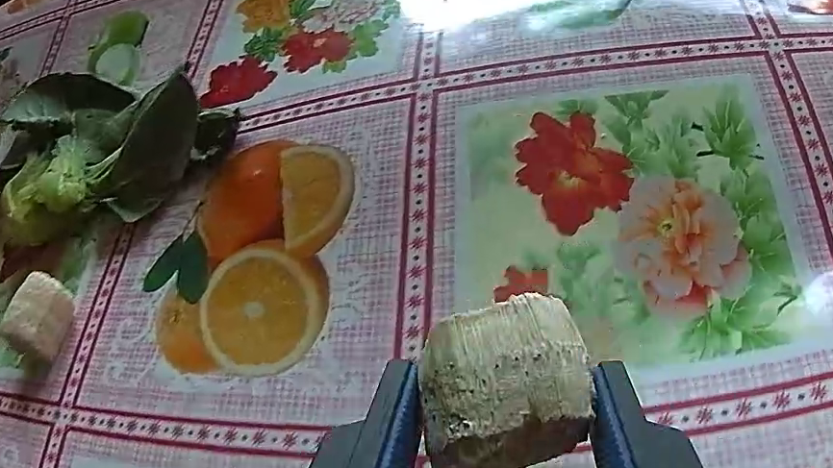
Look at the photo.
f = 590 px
**Is the 80 mm opening of the gripper too small for the small pale chunk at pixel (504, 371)? (Y/N)**
N

**Does the orange at pixel (264, 307) have to shift right or left so it's in the horizontal middle of the photo?**
right

**Which way along the image's horizontal axis does the small pale chunk need to go to meet the orange at pixel (264, 307)? Reply with left or right.**
left

**To get to the orange at pixel (264, 307), which way along the depth axis does the small pale chunk move, closer to the camera or farther from it?**
farther

